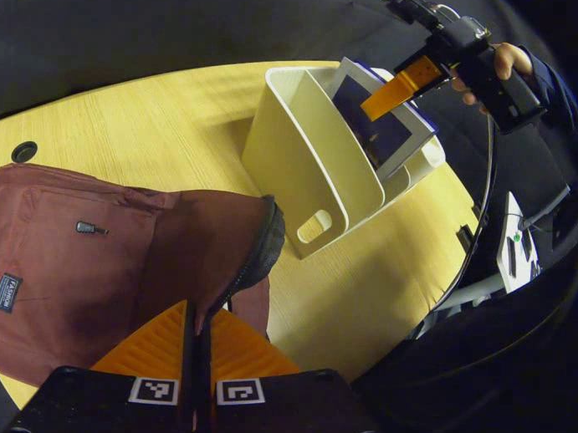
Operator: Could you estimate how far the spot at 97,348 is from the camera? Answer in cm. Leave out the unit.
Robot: 19.3
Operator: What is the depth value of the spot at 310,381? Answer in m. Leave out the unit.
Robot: 0.074
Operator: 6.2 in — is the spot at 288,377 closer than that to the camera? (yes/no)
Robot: Yes
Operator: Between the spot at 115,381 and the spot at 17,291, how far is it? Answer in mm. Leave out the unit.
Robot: 263
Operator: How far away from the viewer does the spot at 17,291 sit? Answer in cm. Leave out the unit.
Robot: 16.8
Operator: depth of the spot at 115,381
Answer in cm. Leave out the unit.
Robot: 5.6
